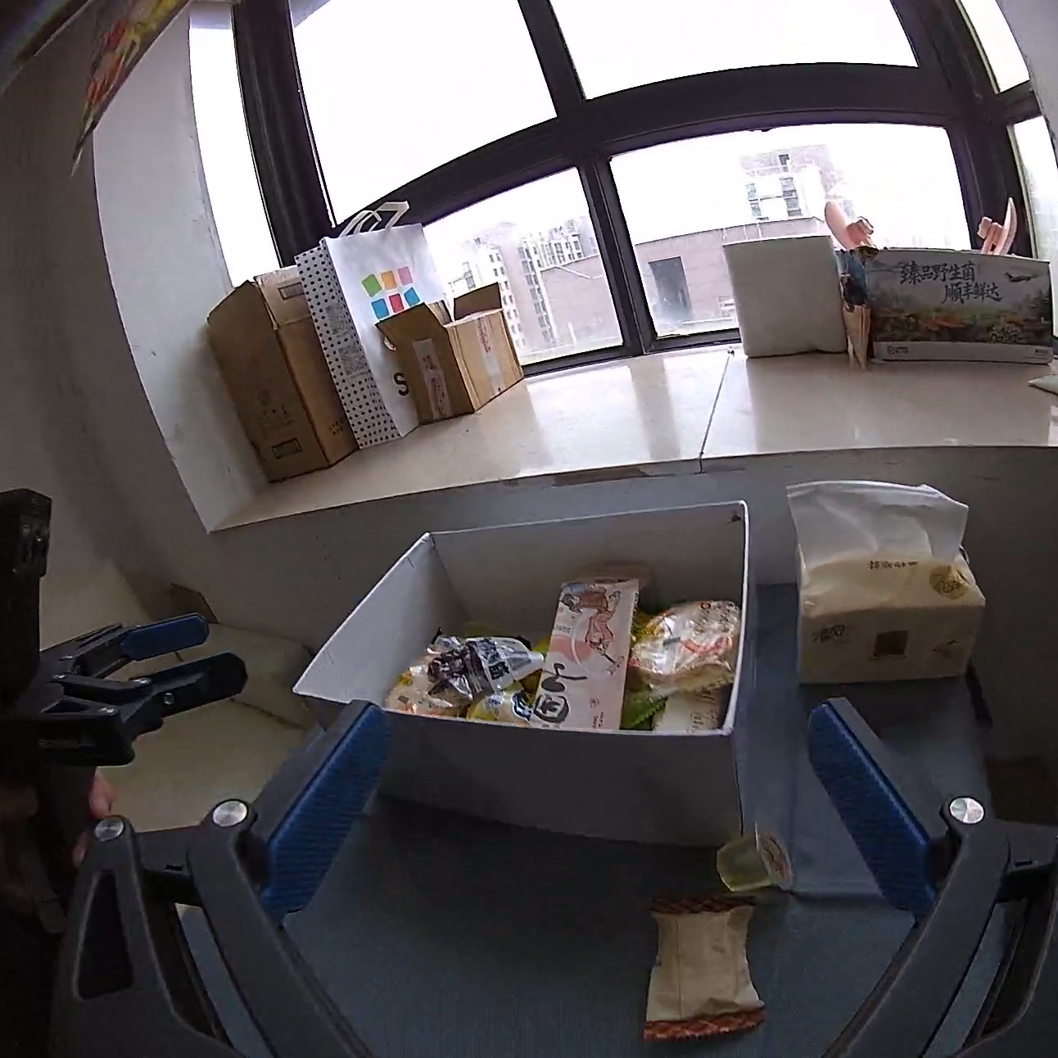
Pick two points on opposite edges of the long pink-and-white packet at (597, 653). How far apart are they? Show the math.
Actual span ≈ 5.6 cm
Edge pixels: (548, 647), (628, 658)
Span in pixels = √((628 − 548)² + (658 − 647)²) = 81 px
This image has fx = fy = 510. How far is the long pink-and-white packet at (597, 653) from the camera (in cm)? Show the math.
Depth = focal length × actual span ÷ span in pixels = 510 × 5.6 ÷ 81 = 35.3 cm
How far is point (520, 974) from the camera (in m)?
0.214
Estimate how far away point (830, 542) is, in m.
0.326
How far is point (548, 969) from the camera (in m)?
0.215
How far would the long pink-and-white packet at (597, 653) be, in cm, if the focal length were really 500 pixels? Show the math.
Depth = focal length × actual span ÷ span in pixels = 500 × 5.6 ÷ 81 = 34.6 cm
